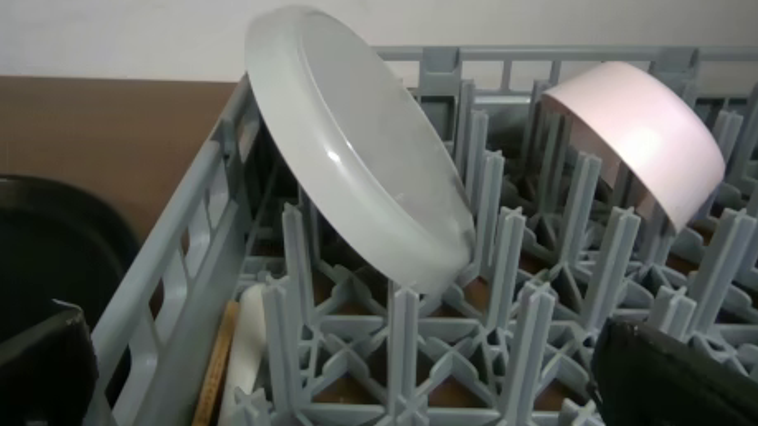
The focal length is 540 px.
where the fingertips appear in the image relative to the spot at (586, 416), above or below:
above
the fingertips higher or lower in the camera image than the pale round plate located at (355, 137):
lower
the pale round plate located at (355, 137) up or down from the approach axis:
down
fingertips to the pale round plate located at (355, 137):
16.0 cm
